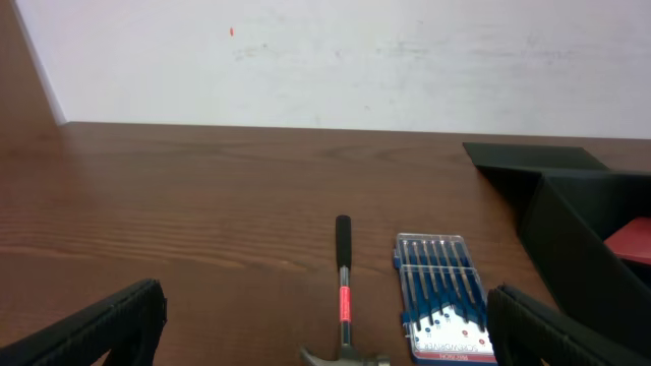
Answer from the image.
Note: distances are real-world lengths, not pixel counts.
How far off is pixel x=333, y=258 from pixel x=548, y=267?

20 centimeters

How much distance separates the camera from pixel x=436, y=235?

35 centimeters

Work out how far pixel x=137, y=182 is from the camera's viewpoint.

46 centimeters

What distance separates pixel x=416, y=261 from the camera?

32 centimeters

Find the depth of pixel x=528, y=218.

34 centimeters

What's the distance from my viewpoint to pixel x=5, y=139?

54 centimeters

